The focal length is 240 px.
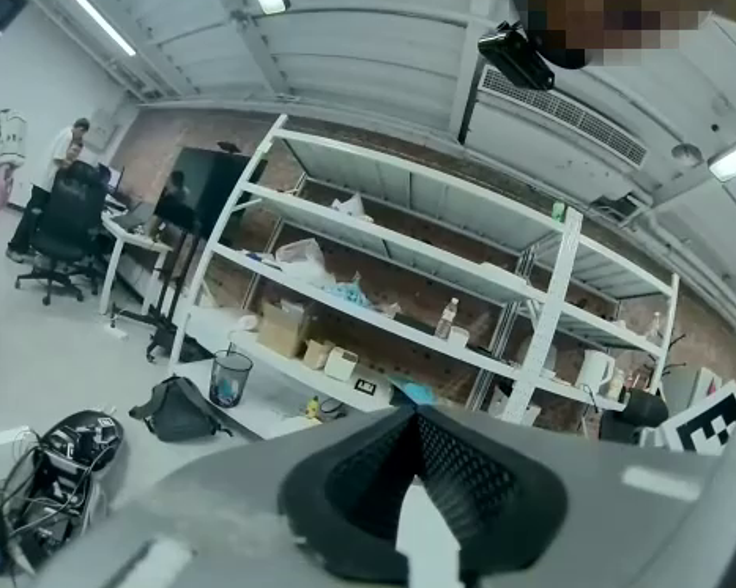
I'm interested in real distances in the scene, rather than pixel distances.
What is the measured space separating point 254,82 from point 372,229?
2636 millimetres

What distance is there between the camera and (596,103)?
33.10 inches

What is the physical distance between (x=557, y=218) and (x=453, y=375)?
48.93 inches

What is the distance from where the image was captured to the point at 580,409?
1.352 metres

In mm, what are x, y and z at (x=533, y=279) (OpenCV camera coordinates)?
(1225, -99, 1508)

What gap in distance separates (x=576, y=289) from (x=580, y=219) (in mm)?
766

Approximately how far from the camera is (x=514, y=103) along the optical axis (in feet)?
3.370

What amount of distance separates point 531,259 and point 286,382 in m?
2.077

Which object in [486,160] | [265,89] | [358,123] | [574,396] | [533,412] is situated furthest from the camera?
[265,89]

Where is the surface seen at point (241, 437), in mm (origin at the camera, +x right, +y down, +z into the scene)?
(-754, 831, 1231)

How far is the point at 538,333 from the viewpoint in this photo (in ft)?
3.159

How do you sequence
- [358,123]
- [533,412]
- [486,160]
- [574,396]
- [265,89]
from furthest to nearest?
[265,89], [358,123], [486,160], [533,412], [574,396]

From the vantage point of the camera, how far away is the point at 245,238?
6.460 ft

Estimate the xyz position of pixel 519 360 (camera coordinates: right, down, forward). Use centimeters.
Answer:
(100.2, 46.1, 137.5)

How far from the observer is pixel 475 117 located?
126.1 cm

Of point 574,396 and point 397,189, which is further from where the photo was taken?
point 397,189

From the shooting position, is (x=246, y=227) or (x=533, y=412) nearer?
(x=533, y=412)

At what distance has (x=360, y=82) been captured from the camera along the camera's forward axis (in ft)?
5.593

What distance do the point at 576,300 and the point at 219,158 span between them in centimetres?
302.5

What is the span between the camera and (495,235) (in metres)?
1.473

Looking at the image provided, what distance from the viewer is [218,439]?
1139 mm

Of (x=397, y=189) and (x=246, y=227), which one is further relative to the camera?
(x=246, y=227)

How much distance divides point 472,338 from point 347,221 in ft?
3.852
